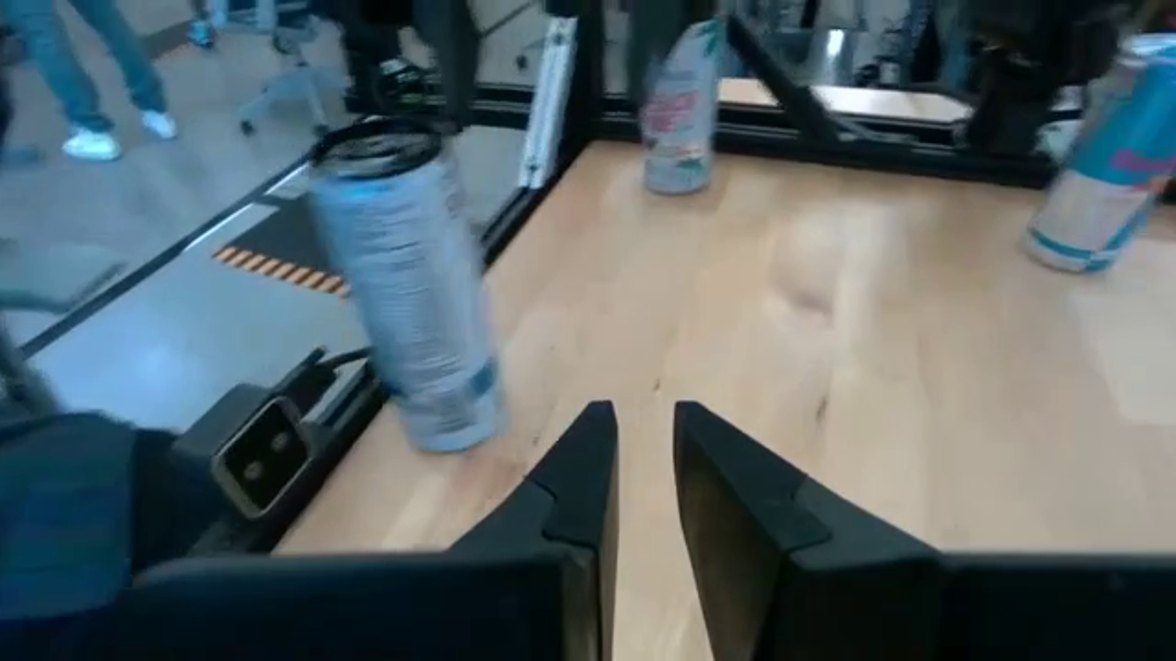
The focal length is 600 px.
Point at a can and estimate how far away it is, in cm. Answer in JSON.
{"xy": [407, 292], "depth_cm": 24.2}
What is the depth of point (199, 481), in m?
0.250
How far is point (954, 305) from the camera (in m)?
0.374
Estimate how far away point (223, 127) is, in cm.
273.4
